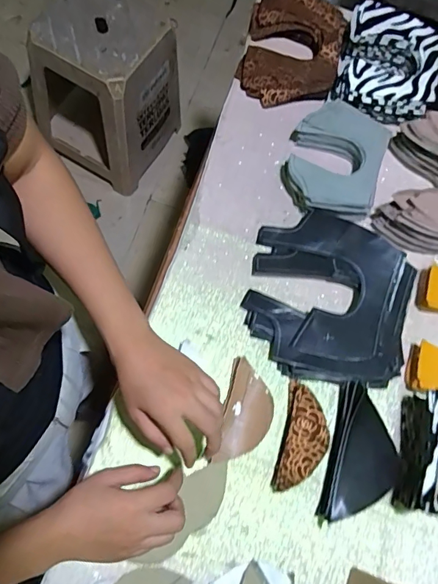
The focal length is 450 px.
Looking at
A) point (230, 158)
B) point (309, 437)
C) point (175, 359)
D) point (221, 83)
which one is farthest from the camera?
point (221, 83)

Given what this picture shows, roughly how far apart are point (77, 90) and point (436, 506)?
3.582ft

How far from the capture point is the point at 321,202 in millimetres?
584

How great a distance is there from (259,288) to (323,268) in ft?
0.28

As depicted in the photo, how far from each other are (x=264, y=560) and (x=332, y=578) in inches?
2.95

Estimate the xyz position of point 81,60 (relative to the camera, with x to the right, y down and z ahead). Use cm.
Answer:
(-31.7, -53.0, 103.3)

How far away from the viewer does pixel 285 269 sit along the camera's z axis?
0.57 m

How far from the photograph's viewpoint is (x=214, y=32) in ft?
5.43

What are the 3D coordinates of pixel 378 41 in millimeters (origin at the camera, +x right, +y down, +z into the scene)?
(226, -357, 670)

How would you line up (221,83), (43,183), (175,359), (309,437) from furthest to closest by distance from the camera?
(221,83)
(309,437)
(175,359)
(43,183)

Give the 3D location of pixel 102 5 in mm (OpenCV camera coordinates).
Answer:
(-282, -688, 1089)

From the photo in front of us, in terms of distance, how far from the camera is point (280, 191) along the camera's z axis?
2.023 feet

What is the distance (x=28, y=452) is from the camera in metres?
0.41

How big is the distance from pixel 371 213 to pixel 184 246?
260 mm

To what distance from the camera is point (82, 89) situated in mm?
1070

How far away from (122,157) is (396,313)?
0.92 m

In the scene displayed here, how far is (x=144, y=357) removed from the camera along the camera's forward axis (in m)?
0.41

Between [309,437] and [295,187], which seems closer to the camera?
[309,437]

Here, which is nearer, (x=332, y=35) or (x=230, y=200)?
(x=230, y=200)

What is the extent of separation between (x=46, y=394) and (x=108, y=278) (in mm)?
130

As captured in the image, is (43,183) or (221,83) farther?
(221,83)

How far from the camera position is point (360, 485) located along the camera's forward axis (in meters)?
0.47

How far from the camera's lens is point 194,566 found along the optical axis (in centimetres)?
45.3
